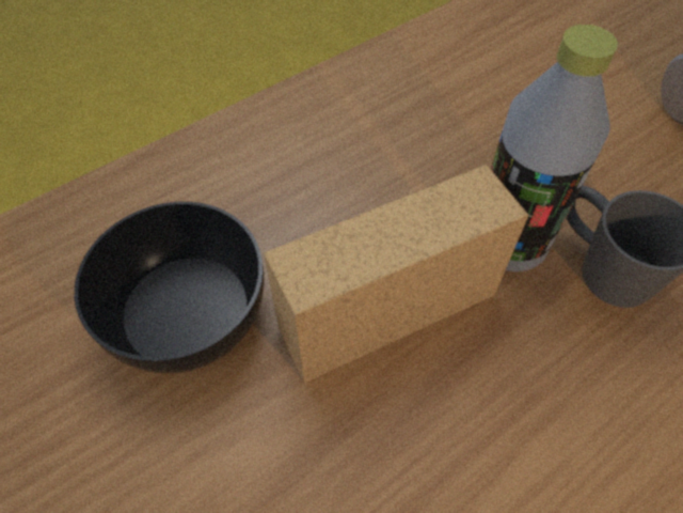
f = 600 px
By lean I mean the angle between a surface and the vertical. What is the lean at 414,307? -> 0 deg.
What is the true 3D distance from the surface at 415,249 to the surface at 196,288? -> 19 centimetres.
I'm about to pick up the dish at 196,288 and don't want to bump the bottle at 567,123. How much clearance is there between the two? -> 17 centimetres.
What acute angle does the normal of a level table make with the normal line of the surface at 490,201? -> 0 deg.
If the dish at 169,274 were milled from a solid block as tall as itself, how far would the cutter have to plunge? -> 5 centimetres.
